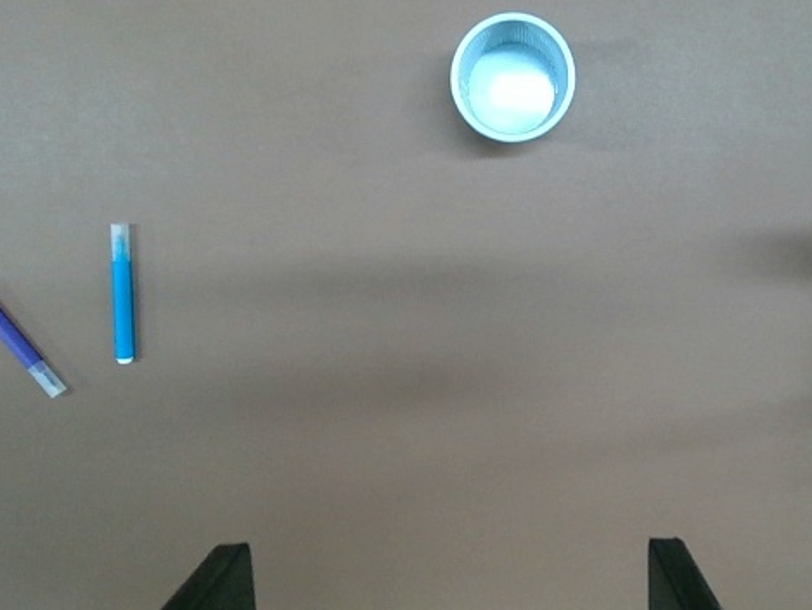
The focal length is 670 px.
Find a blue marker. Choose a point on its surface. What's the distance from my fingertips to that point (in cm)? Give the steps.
Where the fingertips would meet: pixel (451, 552), depth ≈ 16.4 cm
Blue marker: pixel (122, 295), depth ≈ 61.6 cm
Ahead = object depth - fingertip depth = 61.6 - 16.4 = 45.2 cm
Right of the fingertips ≈ -33.5 cm
Down from the fingertips ≈ -7.1 cm
Straight-line distance = √(ahead² + right² + down²) = √(45.2² + (-33.5)² + (-7.1)²) = 56.7 cm
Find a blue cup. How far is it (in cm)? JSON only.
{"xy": [459, 77], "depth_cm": 51.1}
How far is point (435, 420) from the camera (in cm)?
64.0
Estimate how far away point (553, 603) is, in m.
0.676
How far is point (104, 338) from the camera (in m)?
0.636
